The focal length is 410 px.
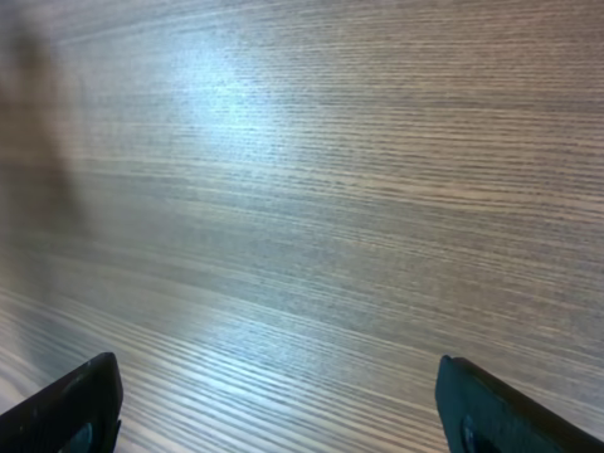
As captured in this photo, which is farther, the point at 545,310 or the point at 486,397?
the point at 545,310

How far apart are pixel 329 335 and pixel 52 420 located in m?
0.206

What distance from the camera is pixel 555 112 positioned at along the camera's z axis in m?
0.193

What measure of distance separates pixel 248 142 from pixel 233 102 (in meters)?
0.028

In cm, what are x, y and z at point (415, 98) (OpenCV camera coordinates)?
(6.0, -6.8, 21.8)

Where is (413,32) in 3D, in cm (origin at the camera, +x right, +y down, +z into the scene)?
(5.8, -10.1, 21.3)

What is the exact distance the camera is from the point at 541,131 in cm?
19.6

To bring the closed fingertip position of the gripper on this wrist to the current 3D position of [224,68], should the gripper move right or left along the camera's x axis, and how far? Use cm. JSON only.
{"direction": "left", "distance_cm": 4.7}

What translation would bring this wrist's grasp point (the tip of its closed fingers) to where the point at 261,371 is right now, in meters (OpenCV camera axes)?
(-0.025, 0.068, 0.191)

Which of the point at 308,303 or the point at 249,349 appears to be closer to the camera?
the point at 308,303

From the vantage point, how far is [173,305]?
0.312 metres

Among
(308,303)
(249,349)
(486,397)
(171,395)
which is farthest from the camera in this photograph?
(171,395)

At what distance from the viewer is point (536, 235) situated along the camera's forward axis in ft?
0.668

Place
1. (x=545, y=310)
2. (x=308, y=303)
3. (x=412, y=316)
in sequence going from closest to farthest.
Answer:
(x=545, y=310) → (x=412, y=316) → (x=308, y=303)

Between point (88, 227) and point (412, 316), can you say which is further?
point (88, 227)

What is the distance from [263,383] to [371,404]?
77mm

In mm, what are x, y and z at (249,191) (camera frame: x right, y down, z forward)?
(-35, -23, 268)

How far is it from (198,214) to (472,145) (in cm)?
18.2

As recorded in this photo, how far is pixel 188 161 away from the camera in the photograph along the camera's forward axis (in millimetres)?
286

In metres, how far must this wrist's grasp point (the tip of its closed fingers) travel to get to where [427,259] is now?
0.152

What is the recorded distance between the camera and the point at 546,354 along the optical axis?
0.687 feet

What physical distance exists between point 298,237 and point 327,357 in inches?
3.14

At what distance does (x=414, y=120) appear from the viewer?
0.219 m

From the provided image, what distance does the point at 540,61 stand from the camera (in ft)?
0.631

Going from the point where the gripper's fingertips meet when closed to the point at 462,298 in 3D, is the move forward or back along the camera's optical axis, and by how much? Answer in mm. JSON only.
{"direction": "forward", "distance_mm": 128}

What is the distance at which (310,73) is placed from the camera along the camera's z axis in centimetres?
23.9

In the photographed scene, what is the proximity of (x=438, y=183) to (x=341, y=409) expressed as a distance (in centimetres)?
15.5
